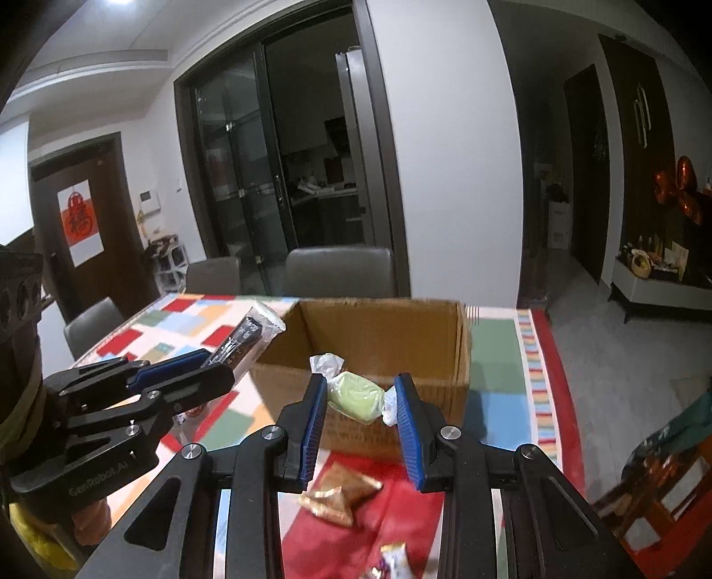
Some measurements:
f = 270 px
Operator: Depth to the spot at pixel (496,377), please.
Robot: approximately 39.6 centimeters
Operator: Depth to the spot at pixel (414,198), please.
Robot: approximately 123.8 centimeters
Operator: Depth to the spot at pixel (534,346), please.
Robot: approximately 43.5 centimeters
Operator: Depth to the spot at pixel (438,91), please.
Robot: approximately 91.7 centimeters
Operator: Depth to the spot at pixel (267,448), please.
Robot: approximately 6.9 centimeters
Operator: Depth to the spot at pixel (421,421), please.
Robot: approximately 8.6 centimeters
